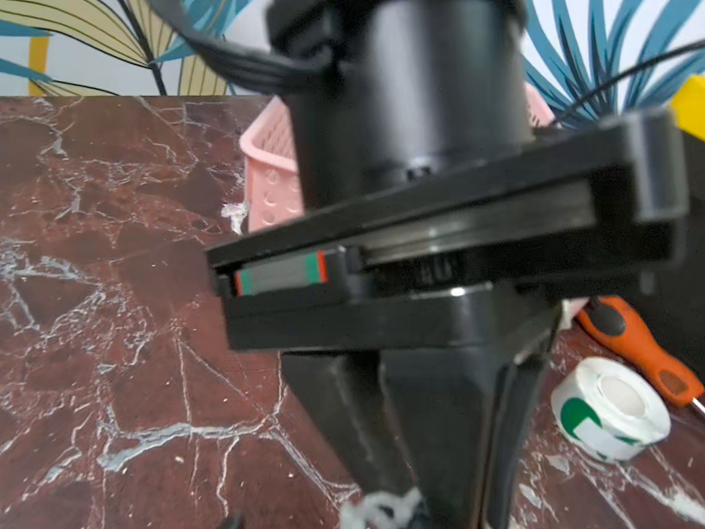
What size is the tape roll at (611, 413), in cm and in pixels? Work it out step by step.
Real size ≈ 5.9 cm
Edges: (578, 446), (643, 378)
Size in the image = sqrt((643 - 578)^2 + (446 - 378)^2) = 94 px
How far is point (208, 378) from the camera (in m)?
0.225
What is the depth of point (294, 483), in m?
0.195
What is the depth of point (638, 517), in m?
0.218
